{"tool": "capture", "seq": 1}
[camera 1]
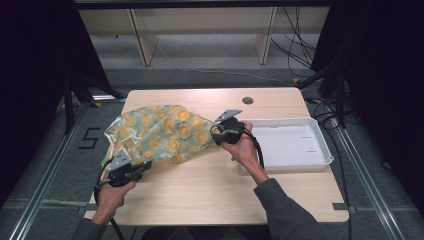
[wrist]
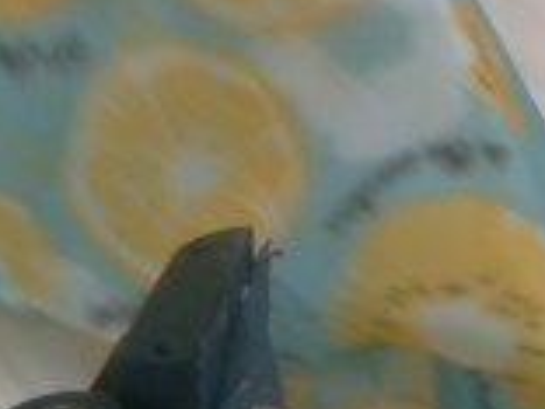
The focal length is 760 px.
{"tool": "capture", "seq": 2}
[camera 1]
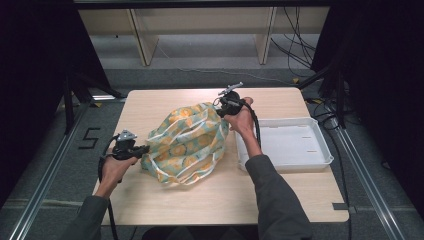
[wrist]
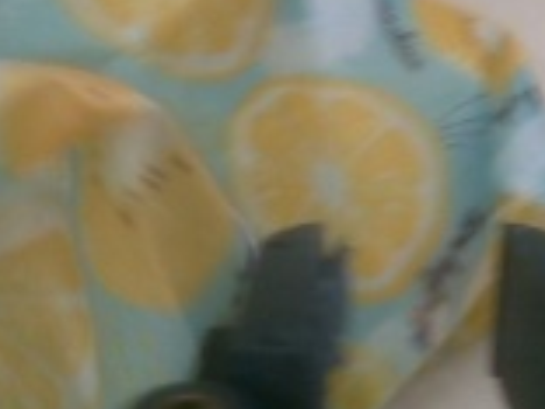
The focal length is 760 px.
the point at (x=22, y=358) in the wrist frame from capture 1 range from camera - 0.201 metres
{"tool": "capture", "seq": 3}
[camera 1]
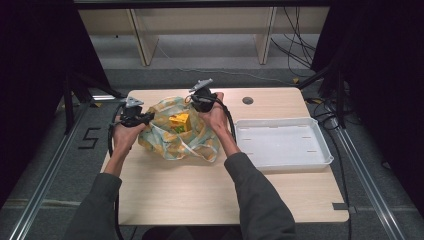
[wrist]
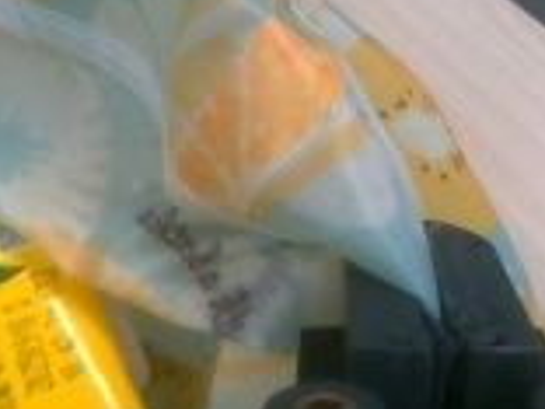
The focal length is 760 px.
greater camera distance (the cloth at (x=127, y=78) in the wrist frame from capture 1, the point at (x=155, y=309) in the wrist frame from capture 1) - the cloth at (x=127, y=78) in the wrist frame from capture 1
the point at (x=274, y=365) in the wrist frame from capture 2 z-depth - 0.073 metres
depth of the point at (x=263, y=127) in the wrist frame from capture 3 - 0.089 metres
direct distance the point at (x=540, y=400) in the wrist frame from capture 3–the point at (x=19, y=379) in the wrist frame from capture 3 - 0.076 metres
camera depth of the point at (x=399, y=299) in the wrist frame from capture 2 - 0.168 metres
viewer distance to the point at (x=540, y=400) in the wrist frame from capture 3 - 0.068 metres
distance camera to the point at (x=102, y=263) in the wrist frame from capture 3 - 0.098 metres
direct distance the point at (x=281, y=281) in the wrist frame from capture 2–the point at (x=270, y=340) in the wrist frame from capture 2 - 0.014 metres
